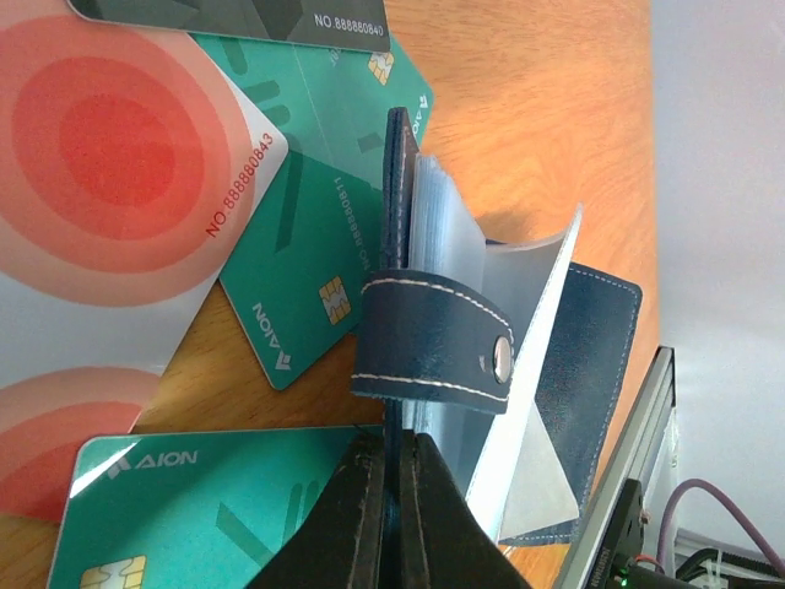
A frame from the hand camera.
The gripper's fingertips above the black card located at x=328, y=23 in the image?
no

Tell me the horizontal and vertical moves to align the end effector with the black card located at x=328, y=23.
0.7 inches to the left, then 3.2 inches up

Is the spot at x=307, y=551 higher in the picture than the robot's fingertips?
no

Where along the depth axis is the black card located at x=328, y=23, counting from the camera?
4.7 inches

